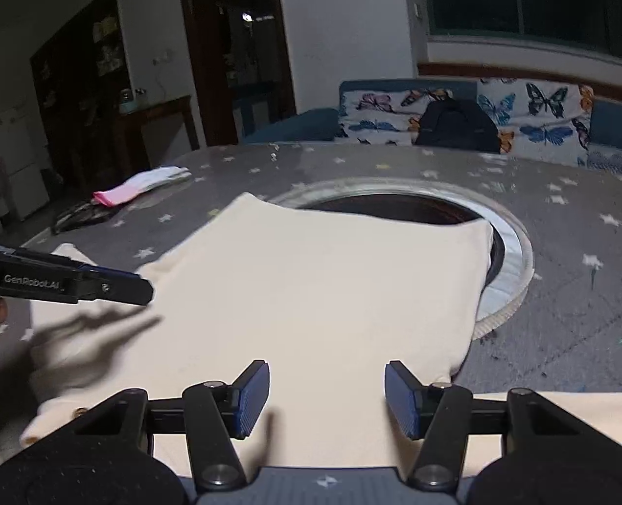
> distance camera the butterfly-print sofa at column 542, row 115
55.0 in
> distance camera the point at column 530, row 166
18.8 in
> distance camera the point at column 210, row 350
8.9 in
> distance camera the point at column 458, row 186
16.9 in
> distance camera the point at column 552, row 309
8.4 in
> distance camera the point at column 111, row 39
106.3 in
